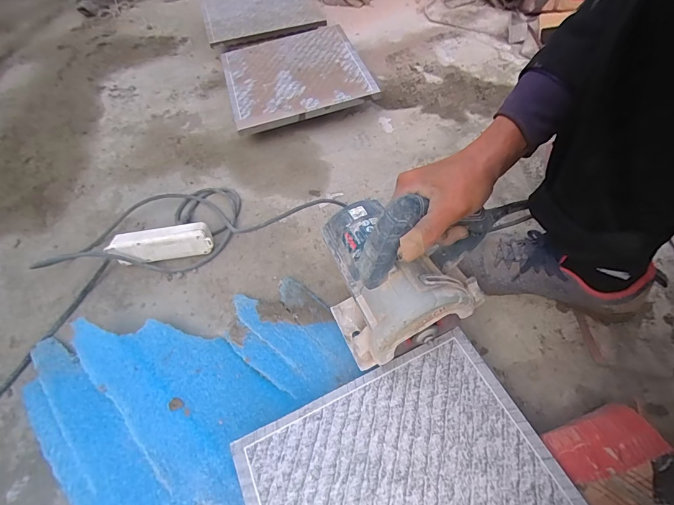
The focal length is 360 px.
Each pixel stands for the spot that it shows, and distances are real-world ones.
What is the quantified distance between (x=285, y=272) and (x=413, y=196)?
0.306 metres

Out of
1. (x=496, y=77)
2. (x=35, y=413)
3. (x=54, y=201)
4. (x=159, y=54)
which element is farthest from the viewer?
(x=159, y=54)

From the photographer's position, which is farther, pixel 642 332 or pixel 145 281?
pixel 145 281

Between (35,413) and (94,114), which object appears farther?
(94,114)

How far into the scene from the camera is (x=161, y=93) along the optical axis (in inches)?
35.00

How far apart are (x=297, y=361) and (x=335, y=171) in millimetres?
380

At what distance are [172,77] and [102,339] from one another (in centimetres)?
69.4

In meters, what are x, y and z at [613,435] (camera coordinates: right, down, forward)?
(0.294, 0.195, 0.382)

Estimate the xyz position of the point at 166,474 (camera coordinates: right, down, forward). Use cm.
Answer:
(-19.9, 25.9, 41.8)

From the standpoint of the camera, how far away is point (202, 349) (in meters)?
0.510

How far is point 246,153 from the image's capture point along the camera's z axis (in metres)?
0.756

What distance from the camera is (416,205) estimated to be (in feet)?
1.127

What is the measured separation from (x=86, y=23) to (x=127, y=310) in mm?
1023

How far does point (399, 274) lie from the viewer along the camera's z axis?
38.3cm

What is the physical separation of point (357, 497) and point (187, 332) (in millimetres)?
330

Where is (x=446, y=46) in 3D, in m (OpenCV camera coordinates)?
(0.289, -0.542, 0.946)

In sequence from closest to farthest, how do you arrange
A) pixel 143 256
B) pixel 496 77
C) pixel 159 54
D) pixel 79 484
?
pixel 79 484
pixel 143 256
pixel 496 77
pixel 159 54

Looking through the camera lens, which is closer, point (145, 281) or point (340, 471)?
point (340, 471)

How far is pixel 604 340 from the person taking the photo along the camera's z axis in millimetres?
503

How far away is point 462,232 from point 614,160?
13.7 cm

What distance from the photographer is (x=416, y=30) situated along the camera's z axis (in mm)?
1003

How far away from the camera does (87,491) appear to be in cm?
41.2

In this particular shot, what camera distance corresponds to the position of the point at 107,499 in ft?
1.335
